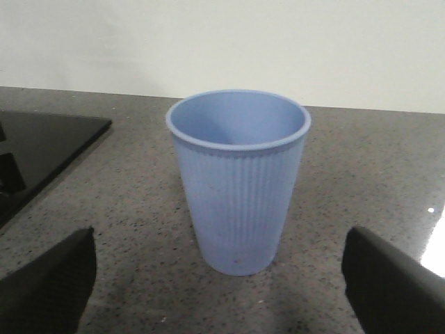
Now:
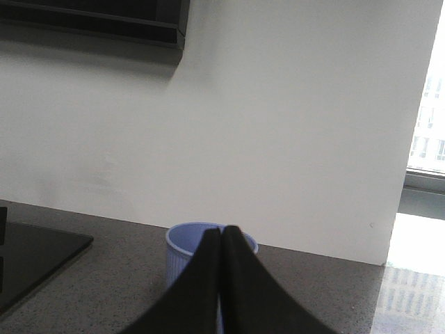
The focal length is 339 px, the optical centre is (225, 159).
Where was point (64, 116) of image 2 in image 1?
out of view
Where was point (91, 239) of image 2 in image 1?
[108, 122]
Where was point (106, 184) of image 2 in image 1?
[117, 54]
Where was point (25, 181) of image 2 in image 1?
[29, 63]
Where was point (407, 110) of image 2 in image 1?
out of view
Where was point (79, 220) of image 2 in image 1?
[97, 101]
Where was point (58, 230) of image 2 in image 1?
[72, 115]
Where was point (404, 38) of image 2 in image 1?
out of view
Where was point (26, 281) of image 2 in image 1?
[34, 180]
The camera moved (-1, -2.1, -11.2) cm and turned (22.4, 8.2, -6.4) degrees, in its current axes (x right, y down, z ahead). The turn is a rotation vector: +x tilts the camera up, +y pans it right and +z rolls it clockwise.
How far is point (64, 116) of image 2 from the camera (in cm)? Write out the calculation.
Match in image 1: out of view, so can't triangulate
Depth by eye ≈ 60.1 cm
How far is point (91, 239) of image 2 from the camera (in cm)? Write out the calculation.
Match in image 1: (108, 122)
Lens distortion: small
Without the rotation = (108, 122) rotated by (-22.4, -8.2, 6.4) degrees = (43, 242)
Disparity in x = 43 - 91 = -48 px
Pixels from centre = 43 - 225 = -182 px
Depth = (focal length × move right - pixels from centre × move ahead) / disparity = (339 × (-1) - (-182) × (-11.2)) / (-48) = (-339 - 2038.4) / (-48) = -2377.4 / (-48) = 49.5 cm
